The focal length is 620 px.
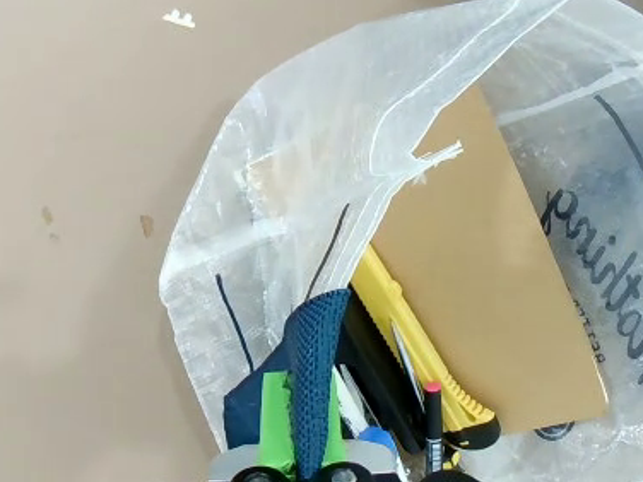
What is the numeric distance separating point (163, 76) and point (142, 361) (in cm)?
17.7

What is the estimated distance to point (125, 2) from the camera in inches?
14.71

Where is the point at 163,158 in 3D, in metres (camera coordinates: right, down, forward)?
(-0.097, -0.051, 0.368)

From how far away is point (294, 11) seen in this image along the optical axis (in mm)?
410

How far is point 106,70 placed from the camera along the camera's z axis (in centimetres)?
36.4

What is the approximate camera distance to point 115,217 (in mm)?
354

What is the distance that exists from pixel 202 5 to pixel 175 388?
24.7 cm

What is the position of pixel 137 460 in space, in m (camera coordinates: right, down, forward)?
(-0.109, 0.128, 0.335)

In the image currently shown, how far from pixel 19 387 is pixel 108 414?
0.06 metres

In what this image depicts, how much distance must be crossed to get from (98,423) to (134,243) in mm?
108

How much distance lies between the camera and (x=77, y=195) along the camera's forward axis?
348mm

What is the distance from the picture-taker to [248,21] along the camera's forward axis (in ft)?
1.31

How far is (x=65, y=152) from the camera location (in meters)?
0.35

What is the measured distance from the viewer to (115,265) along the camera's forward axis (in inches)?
13.76

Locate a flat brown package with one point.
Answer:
(503, 258)

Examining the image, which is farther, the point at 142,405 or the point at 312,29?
the point at 312,29
